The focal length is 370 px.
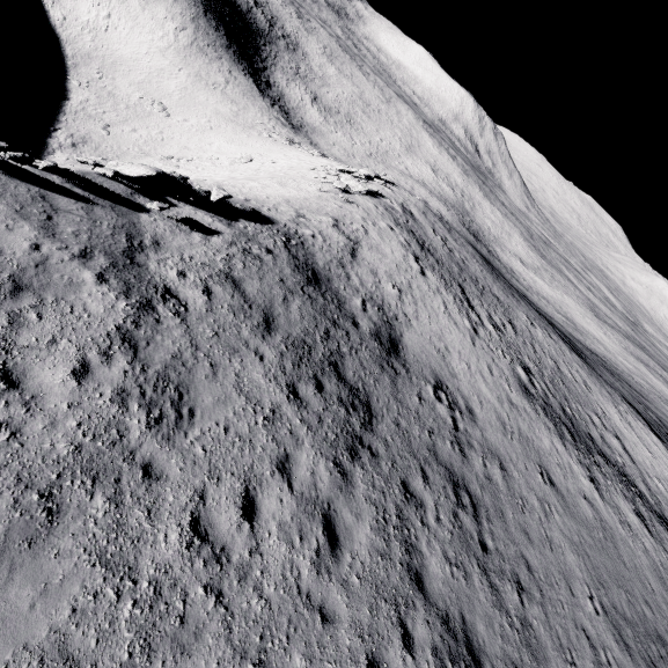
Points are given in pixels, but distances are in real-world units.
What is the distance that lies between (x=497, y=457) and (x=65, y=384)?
45.8 feet

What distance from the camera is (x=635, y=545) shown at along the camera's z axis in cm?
1685

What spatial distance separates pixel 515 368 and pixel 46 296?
22.3 m

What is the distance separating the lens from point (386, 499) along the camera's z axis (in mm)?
9513

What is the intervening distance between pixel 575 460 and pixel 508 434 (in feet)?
18.6

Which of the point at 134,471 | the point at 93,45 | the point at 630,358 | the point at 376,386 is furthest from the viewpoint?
the point at 630,358

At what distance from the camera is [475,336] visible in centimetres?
2139

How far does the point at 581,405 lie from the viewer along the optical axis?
2560 centimetres

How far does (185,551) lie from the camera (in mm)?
6073

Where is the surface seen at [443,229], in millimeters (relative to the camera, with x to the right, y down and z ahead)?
(10349, -9869, 35302)

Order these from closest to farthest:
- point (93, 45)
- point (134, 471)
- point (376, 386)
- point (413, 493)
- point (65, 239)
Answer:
point (134, 471), point (65, 239), point (413, 493), point (376, 386), point (93, 45)

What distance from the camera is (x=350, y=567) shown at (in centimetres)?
774

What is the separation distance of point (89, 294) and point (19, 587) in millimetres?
5452

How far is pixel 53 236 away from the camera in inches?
334

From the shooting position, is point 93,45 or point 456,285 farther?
point 93,45

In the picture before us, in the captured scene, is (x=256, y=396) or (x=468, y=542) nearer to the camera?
(x=256, y=396)

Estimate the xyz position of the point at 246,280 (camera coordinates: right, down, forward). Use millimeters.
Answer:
(-2796, -1694, 11608)

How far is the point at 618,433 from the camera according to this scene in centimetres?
2681

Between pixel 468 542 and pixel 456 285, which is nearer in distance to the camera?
pixel 468 542

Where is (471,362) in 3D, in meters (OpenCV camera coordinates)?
(6.78, 1.42, 18.61)

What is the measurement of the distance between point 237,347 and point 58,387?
4.04 meters

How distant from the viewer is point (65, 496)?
18.1ft

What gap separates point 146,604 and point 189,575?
691 mm
